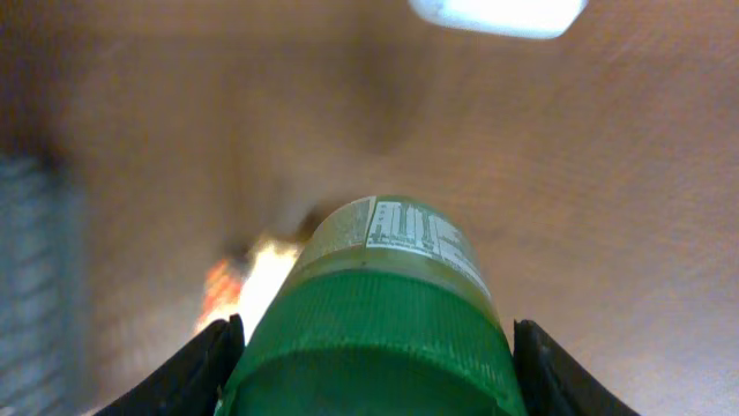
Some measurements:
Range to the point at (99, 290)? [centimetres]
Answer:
46 cm
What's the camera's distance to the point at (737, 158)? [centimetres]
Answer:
18 cm
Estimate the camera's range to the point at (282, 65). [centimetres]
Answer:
30 cm
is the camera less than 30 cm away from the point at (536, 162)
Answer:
yes
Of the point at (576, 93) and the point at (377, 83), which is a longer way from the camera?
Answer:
the point at (377, 83)
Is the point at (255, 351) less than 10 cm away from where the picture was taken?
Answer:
yes
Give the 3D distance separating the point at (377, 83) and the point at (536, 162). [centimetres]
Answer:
12 cm
